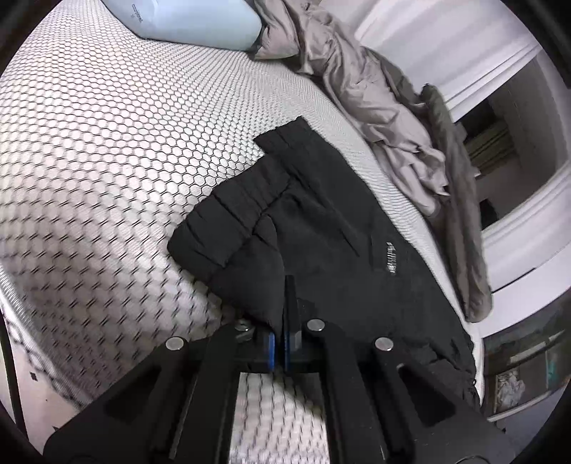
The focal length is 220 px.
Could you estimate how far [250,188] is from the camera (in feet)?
0.601

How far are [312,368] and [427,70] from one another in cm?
220.9

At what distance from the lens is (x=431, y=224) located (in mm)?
734

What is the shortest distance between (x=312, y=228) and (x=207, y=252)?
123 mm

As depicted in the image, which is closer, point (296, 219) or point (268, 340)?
point (268, 340)

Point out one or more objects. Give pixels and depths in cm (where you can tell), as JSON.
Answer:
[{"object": "pale blue pillow", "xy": [200, 21]}, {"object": "white mattress", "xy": [106, 160]}, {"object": "dark grey blanket", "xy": [460, 221], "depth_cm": 59.1}]

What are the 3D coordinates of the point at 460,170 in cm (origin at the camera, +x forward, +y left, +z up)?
(61.0, -68.4, 23.1)

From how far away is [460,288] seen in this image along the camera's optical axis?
1.990ft

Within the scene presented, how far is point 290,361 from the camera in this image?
0.218 feet

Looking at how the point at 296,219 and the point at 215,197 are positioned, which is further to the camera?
the point at 296,219

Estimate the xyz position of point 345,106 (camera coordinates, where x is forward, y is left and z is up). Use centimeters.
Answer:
(60.2, -20.5, 39.7)

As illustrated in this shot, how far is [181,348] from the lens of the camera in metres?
0.064

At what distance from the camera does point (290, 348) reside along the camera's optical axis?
7.2 cm

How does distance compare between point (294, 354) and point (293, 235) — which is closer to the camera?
point (294, 354)

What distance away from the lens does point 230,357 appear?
6.3 centimetres

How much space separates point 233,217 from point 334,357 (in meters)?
0.117

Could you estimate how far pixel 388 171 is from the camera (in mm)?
614

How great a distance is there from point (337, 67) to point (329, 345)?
2.456ft
